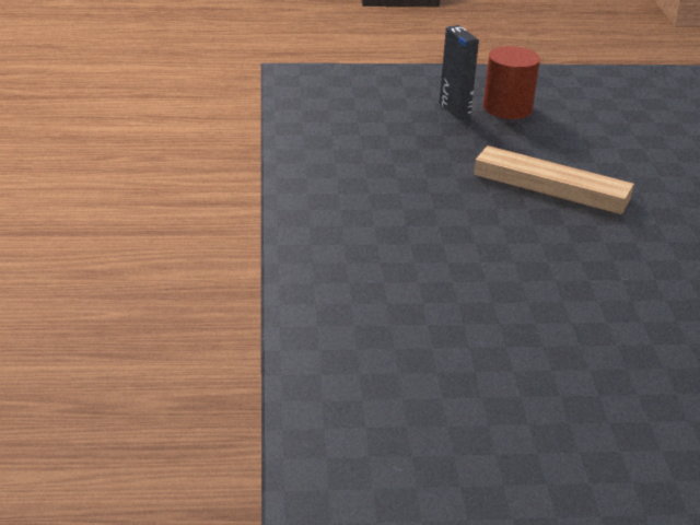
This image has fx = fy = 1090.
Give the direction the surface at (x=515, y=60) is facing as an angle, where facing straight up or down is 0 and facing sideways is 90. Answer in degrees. Approximately 0 deg
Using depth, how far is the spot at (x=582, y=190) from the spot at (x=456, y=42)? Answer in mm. Approximately 171 mm
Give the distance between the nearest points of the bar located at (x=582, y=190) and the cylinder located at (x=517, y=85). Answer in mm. Approximately 77 mm
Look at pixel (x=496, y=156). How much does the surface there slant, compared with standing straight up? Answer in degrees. Approximately 90 deg
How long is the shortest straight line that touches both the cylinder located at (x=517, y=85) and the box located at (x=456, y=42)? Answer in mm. Approximately 18 mm
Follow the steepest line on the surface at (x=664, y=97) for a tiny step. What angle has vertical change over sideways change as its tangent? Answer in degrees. Approximately 0 deg
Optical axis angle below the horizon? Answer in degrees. Approximately 34 deg
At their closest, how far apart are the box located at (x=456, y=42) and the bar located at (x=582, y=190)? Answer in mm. Approximately 70 mm
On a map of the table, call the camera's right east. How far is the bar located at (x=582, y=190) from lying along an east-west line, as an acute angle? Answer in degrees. Approximately 27 deg
